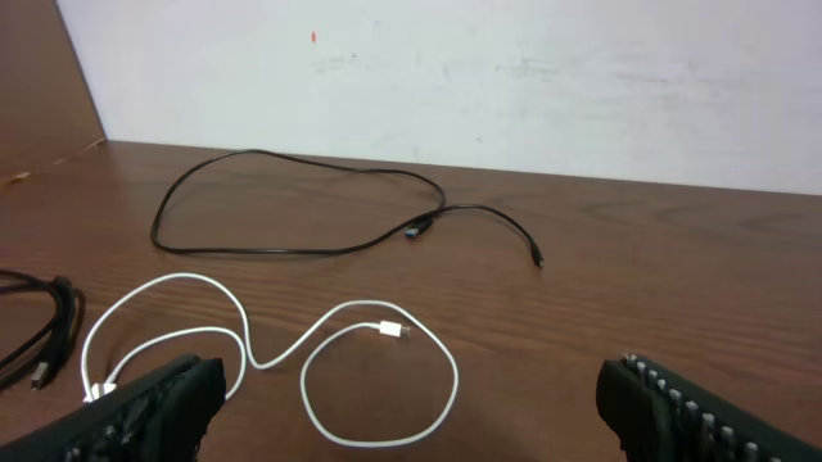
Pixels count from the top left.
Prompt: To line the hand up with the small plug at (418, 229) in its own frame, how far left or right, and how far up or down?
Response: 0.4 cm right, 12.4 cm down

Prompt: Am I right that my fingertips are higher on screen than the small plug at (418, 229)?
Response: No

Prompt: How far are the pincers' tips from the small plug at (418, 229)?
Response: About 35.9 cm

